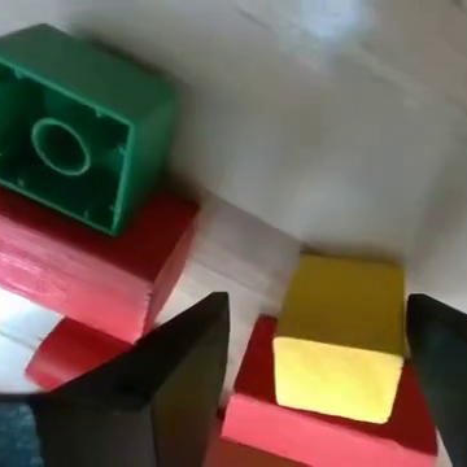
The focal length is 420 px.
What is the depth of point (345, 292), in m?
0.11
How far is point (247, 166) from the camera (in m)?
0.11
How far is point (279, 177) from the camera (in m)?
0.11
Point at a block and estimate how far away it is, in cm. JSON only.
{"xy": [340, 336], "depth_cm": 9.4}
